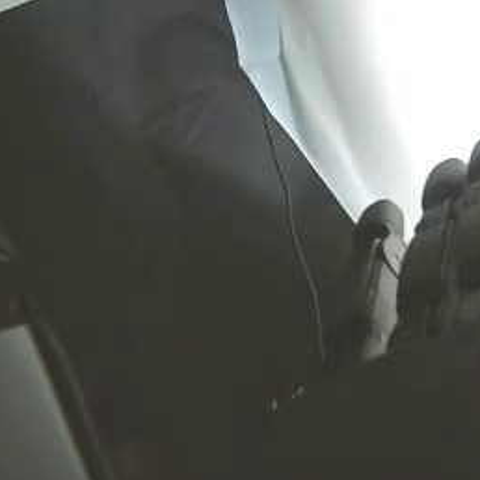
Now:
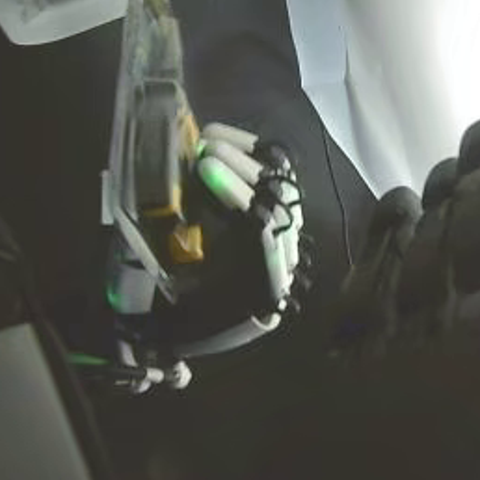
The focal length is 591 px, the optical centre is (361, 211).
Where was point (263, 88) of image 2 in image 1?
[204, 69]
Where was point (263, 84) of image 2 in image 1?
[204, 65]
